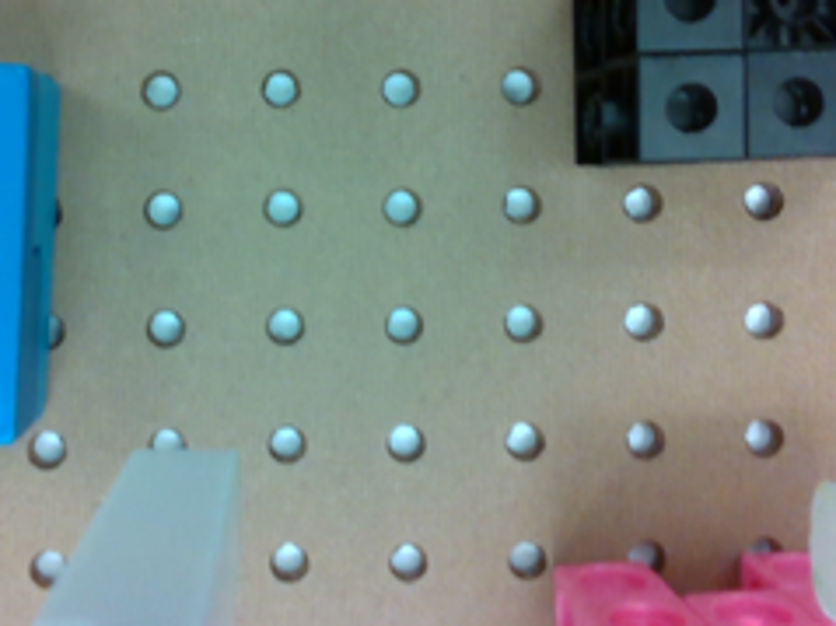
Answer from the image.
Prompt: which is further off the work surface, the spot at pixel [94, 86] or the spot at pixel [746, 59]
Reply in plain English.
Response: It's the spot at pixel [746, 59].

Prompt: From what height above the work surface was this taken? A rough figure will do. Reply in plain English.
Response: The camera is at 22 cm.

